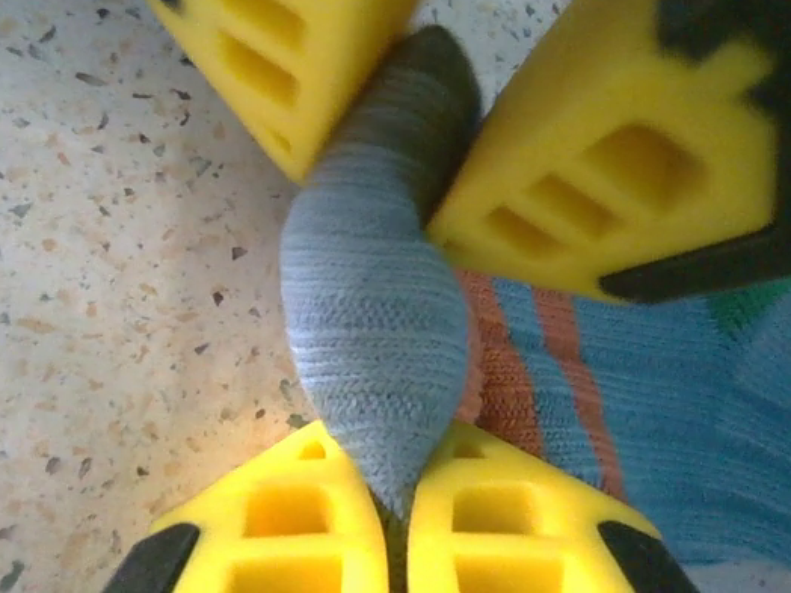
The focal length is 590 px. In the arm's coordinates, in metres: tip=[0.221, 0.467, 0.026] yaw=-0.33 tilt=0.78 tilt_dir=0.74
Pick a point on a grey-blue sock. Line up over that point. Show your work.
Grey-blue sock: at (372, 308)
Spot straight below the gripper: (362, 444)
Gap right in the image: about -0.013 m
Gap up in the image: about 0.021 m
Image right, in the arm's axes = (cos(yaw), sin(yaw)) = (cos(-0.33), sin(-0.33)) = (0.946, -0.324)
Image up, in the arm's axes = (-sin(yaw), cos(yaw)) = (0.324, 0.946)
Move = gap right * image right + gap up * image up = -0.013 * (0.946, -0.324) + 0.021 * (0.324, 0.946) = (-0.005, 0.024) m
Goal = tip + move = (0.221, 0.467) + (-0.005, 0.024) = (0.216, 0.491) m
Distance to move = sqrt((-0.005)^2 + 0.024^2) = 0.025 m
Lined up already (within 0.02 m)? 0.025 >= 0.02, so no
